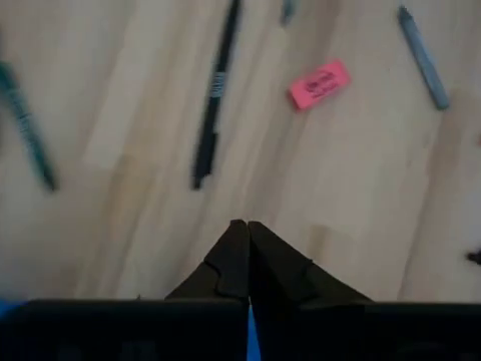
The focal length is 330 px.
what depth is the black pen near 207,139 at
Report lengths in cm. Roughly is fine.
23 centimeters

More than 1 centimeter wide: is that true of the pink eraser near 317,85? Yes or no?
yes

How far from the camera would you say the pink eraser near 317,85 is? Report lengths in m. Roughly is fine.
0.24 meters

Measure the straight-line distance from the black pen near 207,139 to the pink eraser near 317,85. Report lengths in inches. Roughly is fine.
4 inches

